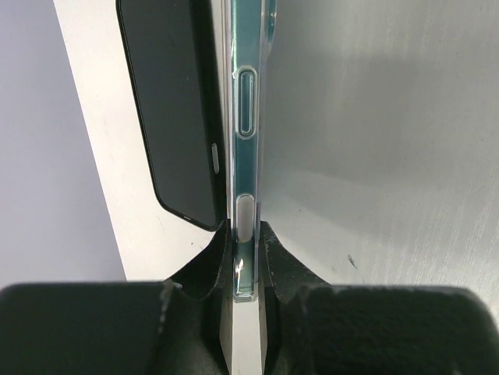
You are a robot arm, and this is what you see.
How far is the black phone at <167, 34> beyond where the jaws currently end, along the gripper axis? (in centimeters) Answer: 8.6
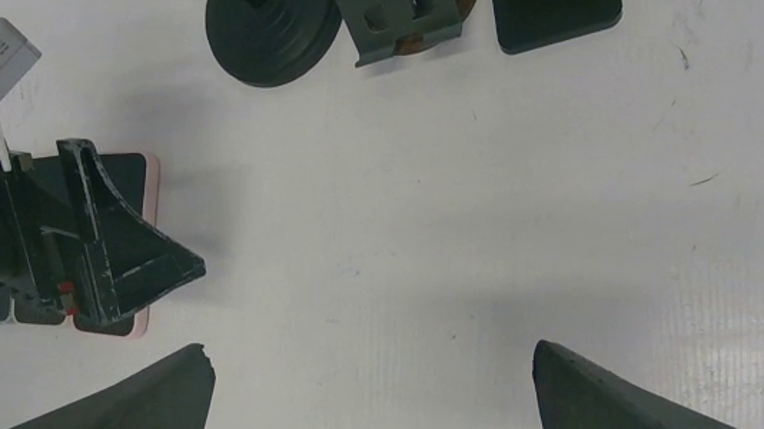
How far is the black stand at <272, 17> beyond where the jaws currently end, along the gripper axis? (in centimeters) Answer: 30.8
